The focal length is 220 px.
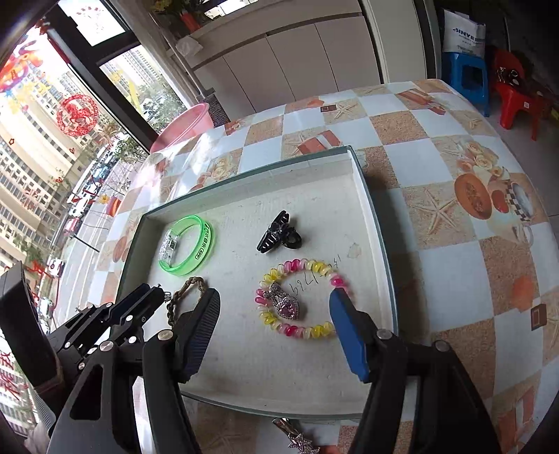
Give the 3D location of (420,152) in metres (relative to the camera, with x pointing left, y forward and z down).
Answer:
(-0.159, 0.179, -0.093)

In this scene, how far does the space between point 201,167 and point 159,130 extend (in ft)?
3.507

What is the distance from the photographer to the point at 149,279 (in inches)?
9.86

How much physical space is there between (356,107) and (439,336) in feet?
1.001

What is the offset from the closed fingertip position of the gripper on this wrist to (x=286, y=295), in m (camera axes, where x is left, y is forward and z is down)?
(-0.008, 0.030, 0.007)

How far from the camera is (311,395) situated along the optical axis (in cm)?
12.2

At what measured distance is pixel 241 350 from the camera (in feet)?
0.518

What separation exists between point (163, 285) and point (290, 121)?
296mm

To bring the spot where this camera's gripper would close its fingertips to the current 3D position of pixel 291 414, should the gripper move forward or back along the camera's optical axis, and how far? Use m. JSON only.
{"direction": "back", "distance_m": 0.033}

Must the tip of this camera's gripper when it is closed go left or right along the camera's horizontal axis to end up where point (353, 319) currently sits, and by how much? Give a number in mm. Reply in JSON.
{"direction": "right", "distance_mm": 34}

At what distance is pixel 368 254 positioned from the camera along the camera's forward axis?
15.8 cm

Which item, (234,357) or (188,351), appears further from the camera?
(234,357)

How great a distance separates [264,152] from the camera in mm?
280

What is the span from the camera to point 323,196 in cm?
20.2

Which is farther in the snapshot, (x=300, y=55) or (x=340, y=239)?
(x=300, y=55)

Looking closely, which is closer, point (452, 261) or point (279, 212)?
point (452, 261)

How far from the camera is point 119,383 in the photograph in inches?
2.03

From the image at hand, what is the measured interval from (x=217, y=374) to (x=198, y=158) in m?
0.347

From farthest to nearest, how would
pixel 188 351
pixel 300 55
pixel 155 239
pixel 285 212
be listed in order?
1. pixel 300 55
2. pixel 155 239
3. pixel 285 212
4. pixel 188 351

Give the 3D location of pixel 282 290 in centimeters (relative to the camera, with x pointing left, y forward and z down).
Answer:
(-0.7, 16.6, 4.1)

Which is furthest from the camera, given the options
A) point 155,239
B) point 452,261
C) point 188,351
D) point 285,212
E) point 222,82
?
point 222,82

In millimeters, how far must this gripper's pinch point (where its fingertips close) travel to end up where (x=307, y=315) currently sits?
40

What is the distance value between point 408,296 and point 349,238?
0.068m

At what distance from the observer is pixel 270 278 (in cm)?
17.2

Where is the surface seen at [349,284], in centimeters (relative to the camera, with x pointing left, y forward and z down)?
(-5.7, 15.3, 3.4)

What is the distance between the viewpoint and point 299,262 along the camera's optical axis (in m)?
0.171

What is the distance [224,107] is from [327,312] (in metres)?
1.504
